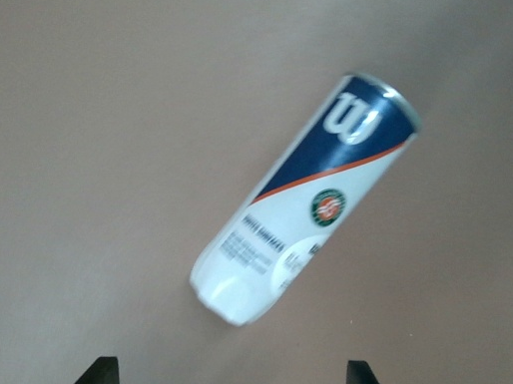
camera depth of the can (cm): 28
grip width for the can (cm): 7
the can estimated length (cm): 21
